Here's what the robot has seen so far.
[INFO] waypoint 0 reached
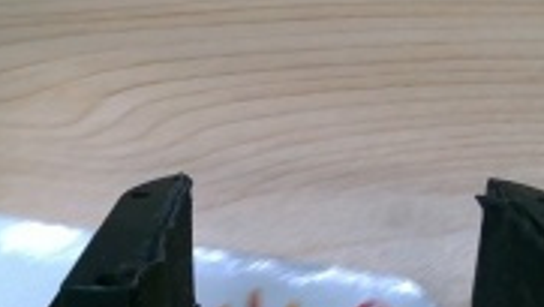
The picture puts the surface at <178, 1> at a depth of eighteen centimetres.
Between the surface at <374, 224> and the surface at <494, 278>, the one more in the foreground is the surface at <494, 278>.
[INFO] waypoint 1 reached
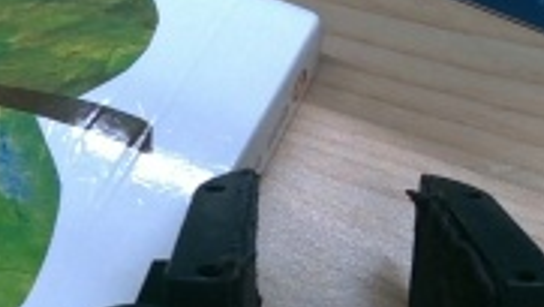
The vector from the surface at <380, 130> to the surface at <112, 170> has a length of five centimetres.
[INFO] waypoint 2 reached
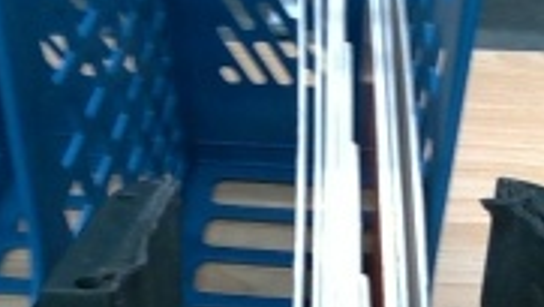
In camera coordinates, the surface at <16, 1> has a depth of twelve centimetres.
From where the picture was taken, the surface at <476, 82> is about thirty-six centimetres away.
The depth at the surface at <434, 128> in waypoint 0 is fifteen centimetres.
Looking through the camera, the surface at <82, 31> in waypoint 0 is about eighteen centimetres away.
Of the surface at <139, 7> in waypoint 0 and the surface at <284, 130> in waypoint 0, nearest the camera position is the surface at <284, 130> in waypoint 0.
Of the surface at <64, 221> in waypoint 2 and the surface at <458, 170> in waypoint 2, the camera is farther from the surface at <458, 170> in waypoint 2.
